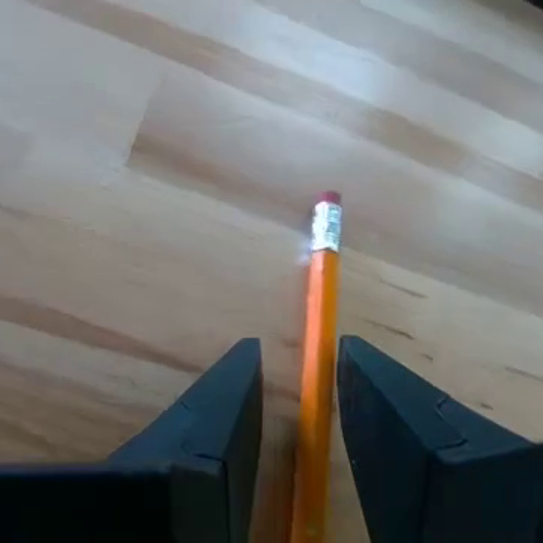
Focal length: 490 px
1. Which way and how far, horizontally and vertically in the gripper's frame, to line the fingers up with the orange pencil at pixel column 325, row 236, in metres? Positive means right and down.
+0.008, -0.023
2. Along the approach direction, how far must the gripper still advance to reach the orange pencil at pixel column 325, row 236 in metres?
0.016
